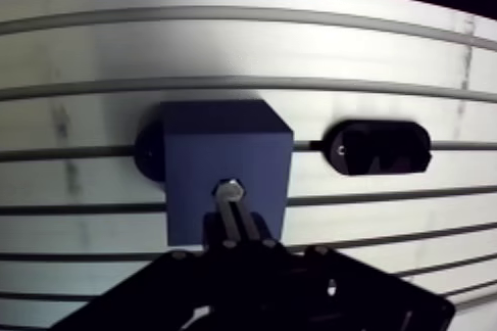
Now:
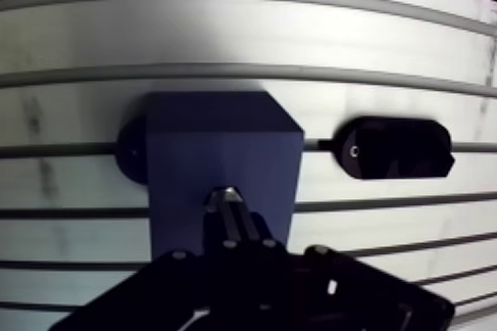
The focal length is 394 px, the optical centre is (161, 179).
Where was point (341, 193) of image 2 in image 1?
[330, 188]
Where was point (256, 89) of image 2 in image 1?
[254, 98]
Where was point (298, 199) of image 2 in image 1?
[290, 194]
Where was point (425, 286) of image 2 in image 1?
[416, 277]
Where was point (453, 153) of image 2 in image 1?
[432, 151]
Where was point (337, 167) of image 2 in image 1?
[326, 164]
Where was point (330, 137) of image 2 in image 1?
[319, 139]
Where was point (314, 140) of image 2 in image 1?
[307, 142]
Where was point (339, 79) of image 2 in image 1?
[326, 87]
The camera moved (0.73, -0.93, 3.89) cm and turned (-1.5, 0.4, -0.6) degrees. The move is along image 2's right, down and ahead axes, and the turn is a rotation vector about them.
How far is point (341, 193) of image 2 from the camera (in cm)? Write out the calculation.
Same point in image 1: (330, 188)
Lens distortion: too large to triangulate
Estimated depth ≈ 27.1 cm
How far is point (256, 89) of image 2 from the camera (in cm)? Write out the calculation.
Same point in image 1: (254, 98)
Lens distortion: small
With the camera's turn undone = (254, 98) rotated by (1.5, -0.4, 0.6) degrees = (253, 88)
Shift in x = 253 - 256 = -3 px, too small to triangulate
Estimated depth ≈ 23.6 cm
